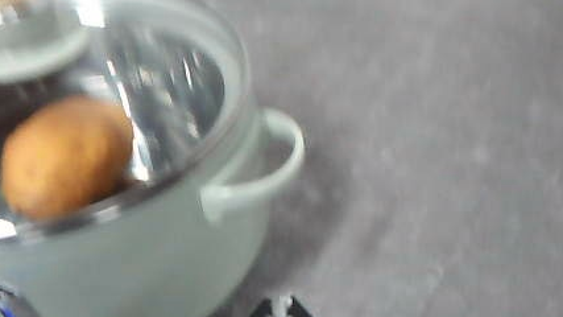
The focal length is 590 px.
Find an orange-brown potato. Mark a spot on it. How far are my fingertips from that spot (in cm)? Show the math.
Where the fingertips would meet: at (278, 314), depth ≈ 13.4 cm
Orange-brown potato: at (65, 157), depth ≈ 35.1 cm
Ahead = object depth - fingertip depth = 35.1 - 13.4 = 21.7 cm
Right of the fingertips ≈ -12.6 cm
Down from the fingertips ≈ -5.0 cm
Distance = √(ahead² + right² + down²) = √(21.7² + (-12.6)² + (-5.0)²) = 25.6 cm
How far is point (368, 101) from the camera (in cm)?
53.7
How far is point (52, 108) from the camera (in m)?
0.377
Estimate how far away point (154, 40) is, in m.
0.400
